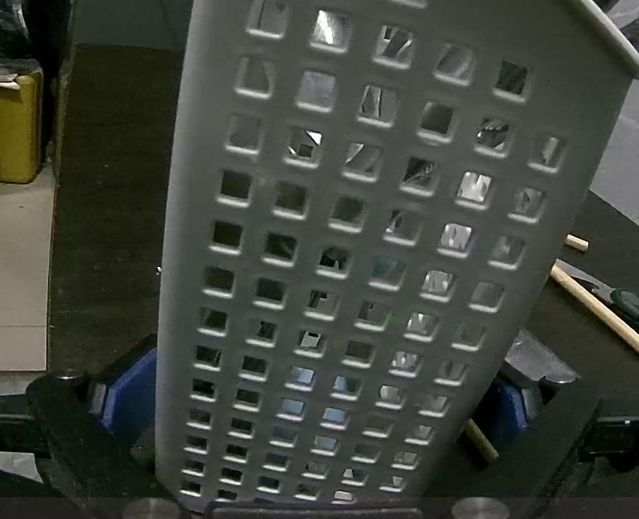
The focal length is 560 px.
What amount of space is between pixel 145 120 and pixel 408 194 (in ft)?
1.175

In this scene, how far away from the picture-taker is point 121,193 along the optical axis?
0.294 m

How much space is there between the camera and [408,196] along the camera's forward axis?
7.8cm

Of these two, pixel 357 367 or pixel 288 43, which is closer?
pixel 288 43

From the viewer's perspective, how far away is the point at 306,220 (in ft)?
0.263

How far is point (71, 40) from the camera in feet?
3.611

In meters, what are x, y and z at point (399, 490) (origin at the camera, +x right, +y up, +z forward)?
(0.017, -0.048, 0.110)

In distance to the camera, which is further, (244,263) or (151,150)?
(151,150)

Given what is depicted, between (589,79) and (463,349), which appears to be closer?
(589,79)

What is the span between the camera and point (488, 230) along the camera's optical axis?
8.0 cm

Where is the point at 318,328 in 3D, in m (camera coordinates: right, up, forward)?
(0.000, -0.011, 0.090)

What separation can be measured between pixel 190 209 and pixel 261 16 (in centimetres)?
2.9

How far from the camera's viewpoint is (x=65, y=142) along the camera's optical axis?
335 millimetres

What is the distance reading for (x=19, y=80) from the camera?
139.9cm

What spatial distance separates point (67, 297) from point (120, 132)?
190 mm

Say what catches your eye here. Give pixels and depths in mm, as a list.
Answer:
- grey utensil holder (370, 164): 76 mm

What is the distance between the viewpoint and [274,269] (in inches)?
3.31

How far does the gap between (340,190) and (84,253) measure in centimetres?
19.5
